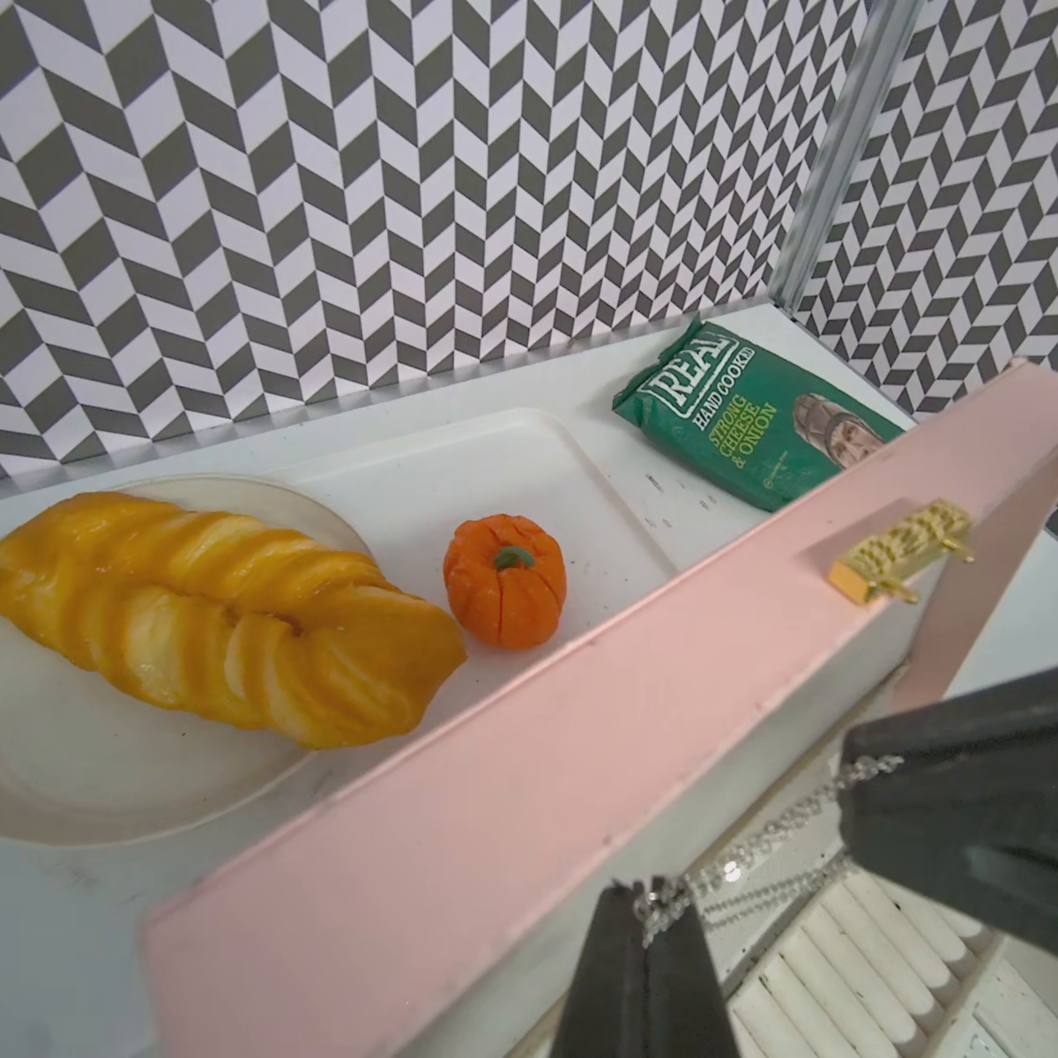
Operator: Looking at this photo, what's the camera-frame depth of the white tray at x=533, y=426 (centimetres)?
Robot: 48.1 cm.
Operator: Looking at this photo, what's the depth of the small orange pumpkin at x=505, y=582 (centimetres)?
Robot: 32.9 cm.
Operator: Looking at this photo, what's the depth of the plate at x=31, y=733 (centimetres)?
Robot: 27.8 cm.
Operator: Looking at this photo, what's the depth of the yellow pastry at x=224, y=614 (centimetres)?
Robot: 27.4 cm.
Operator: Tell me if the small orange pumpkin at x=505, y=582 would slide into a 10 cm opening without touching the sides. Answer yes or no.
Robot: Yes
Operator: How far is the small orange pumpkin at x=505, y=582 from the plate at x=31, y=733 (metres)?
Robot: Roughly 0.232 m.
